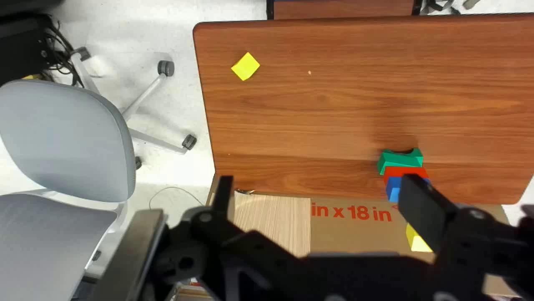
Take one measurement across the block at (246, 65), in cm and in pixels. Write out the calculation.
Physical size ≈ 4.1 cm
Edges: (237, 75), (254, 58)
Size in the image = sqrt((254 - 237)^2 + (75 - 58)^2) = 24 px
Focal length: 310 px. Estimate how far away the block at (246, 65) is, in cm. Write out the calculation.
Distance = focal length * physical size / size in the image = 310 * 4.1 / 24 = 53.0 cm
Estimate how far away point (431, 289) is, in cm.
7.3
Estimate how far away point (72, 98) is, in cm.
95.7
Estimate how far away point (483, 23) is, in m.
0.433
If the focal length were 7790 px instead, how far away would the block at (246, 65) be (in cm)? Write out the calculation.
Distance = focal length * physical size / size in the image = 7790 * 4.1 / 24 = 1330.8 cm
